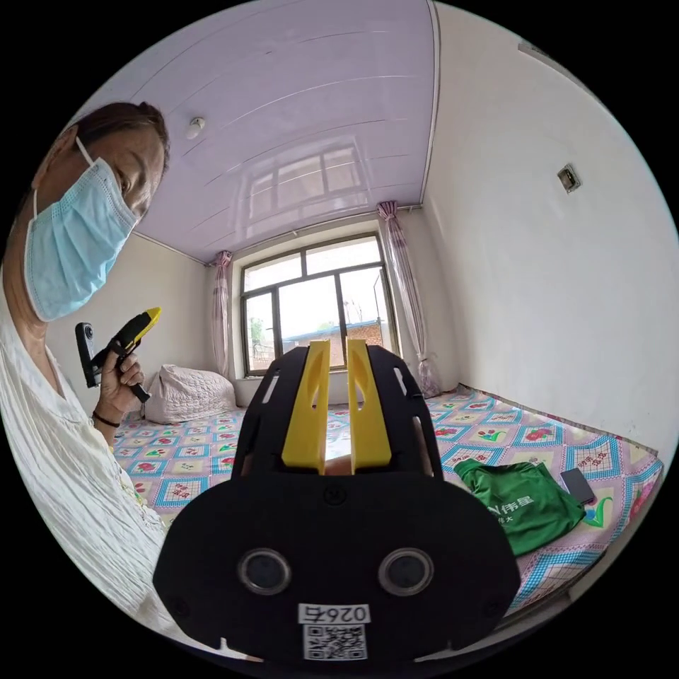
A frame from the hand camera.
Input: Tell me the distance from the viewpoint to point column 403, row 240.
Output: 2.24 m.
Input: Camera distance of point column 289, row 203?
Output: 1.99 m.
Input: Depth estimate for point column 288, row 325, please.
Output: 2.83 m.
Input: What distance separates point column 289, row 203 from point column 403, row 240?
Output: 1.47 m.
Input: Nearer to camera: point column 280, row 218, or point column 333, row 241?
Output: Point column 280, row 218.
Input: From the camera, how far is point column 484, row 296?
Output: 1.35 m.
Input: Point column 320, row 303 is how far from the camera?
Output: 2.77 m.
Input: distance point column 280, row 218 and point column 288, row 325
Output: 1.50 m.
